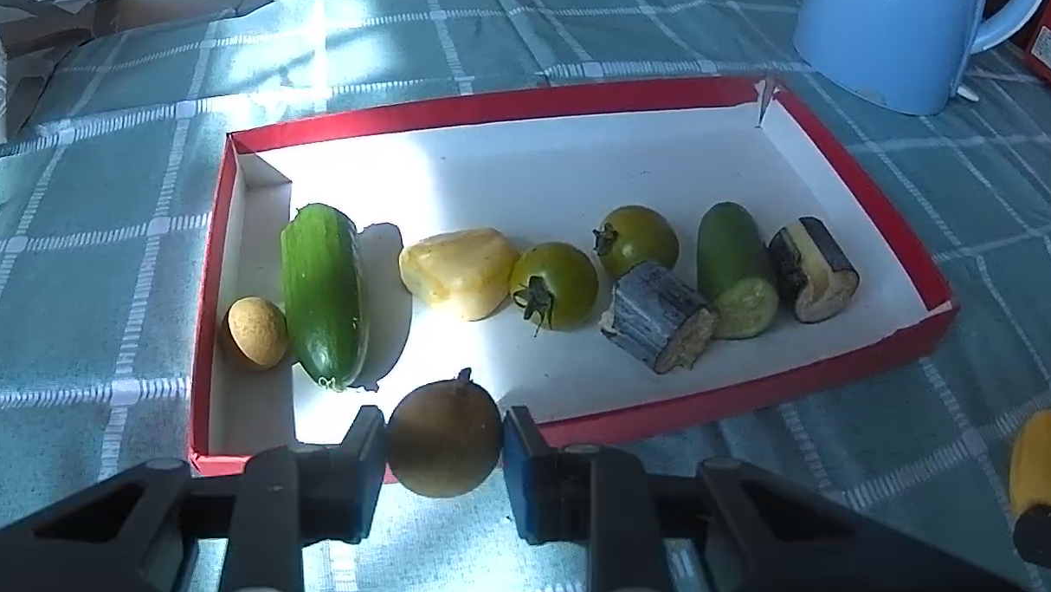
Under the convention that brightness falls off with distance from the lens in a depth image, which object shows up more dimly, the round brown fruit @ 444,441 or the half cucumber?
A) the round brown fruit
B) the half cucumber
B)
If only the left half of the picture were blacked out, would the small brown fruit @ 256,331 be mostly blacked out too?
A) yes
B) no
A)
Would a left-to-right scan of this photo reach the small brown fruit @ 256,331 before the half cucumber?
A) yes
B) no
A)
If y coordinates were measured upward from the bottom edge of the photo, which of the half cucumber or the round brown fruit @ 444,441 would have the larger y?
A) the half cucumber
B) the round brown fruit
A)
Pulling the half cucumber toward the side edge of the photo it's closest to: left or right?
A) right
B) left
A)
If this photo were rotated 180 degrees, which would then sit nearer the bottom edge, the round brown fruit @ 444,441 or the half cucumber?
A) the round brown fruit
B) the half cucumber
B)
